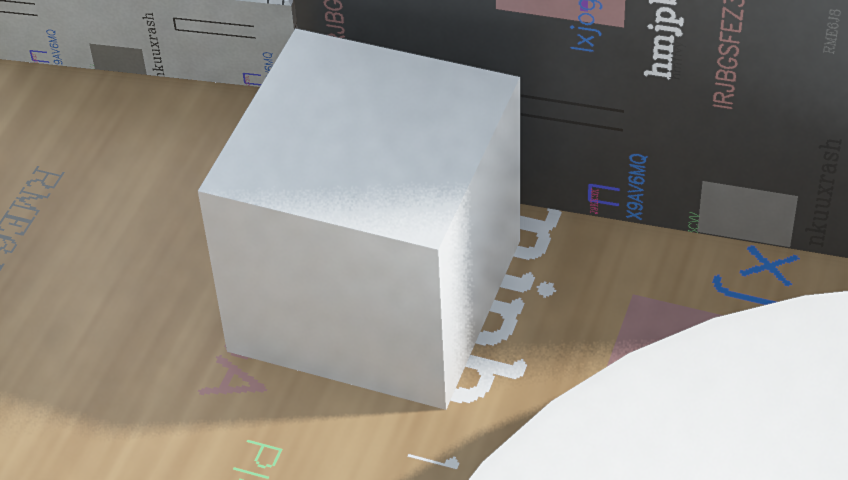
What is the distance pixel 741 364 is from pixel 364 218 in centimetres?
8.1

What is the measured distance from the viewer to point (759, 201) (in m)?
0.415

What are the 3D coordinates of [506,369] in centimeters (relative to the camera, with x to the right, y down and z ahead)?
(1.8, 2.8, 40.4)

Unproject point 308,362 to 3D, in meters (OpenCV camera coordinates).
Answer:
(-0.025, 0.026, 0.403)

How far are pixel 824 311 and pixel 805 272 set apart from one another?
0.123 ft

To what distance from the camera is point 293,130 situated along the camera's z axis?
384mm

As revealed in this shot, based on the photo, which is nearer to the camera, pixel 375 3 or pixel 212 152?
pixel 375 3

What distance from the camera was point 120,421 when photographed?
399 mm

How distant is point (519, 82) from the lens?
393 millimetres

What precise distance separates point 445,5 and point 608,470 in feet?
0.339

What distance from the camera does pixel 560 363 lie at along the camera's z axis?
405mm

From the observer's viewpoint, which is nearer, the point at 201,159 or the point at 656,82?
the point at 656,82

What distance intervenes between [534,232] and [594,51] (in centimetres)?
5.3

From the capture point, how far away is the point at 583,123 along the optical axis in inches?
16.21

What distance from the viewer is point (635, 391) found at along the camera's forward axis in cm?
37.3

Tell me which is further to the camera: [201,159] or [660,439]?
[201,159]

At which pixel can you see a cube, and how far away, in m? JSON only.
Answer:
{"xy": [366, 215], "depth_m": 0.367}

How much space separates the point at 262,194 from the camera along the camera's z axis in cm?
37.2
